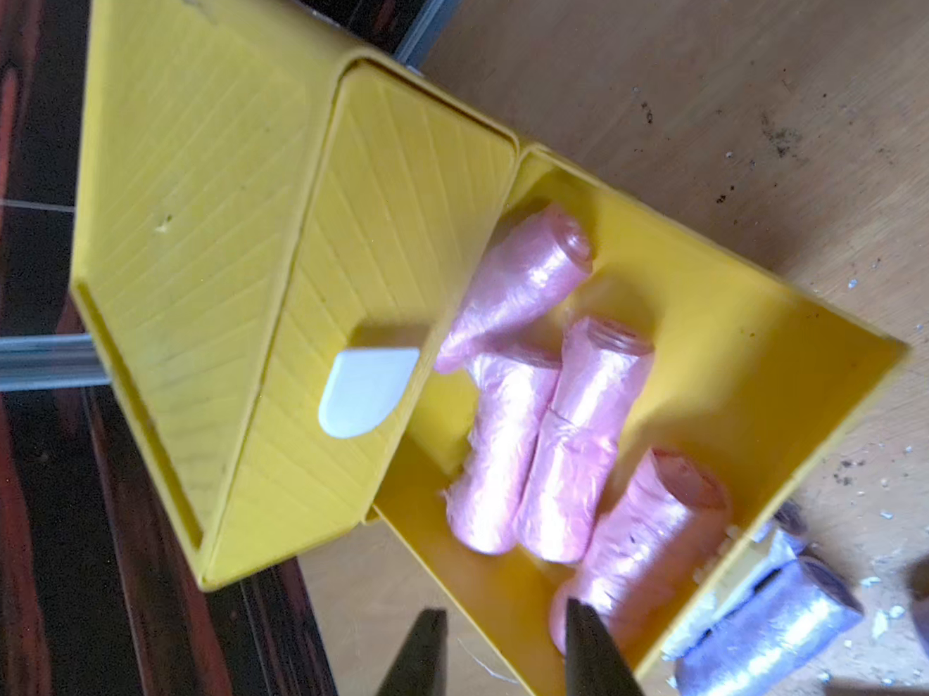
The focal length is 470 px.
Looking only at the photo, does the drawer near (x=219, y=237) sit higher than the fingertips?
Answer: yes
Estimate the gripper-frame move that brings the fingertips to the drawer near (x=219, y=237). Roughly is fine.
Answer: 9 cm to the left, 5 cm up and 10 cm forward
